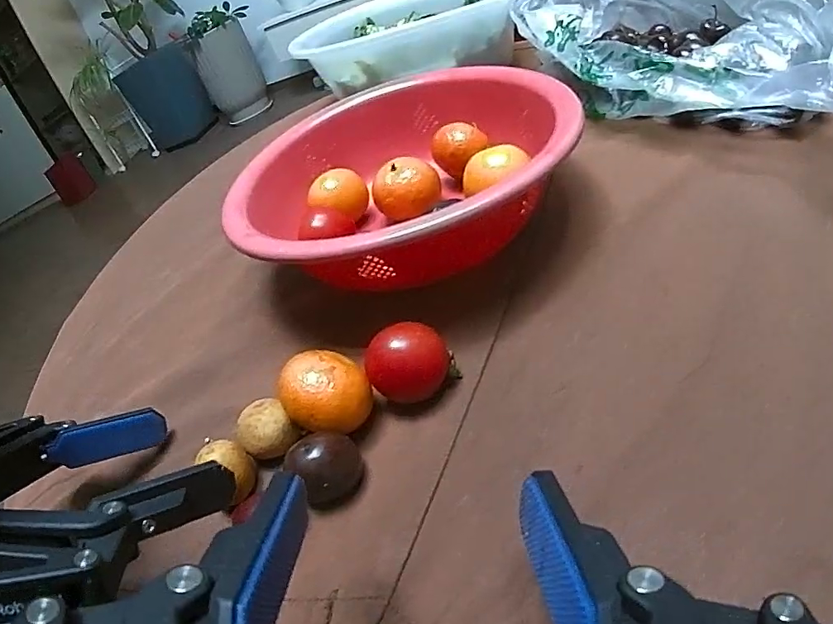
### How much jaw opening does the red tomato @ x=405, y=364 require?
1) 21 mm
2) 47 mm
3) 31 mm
3

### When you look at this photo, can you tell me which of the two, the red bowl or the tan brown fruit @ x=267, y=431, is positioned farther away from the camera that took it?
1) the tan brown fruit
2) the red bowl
2

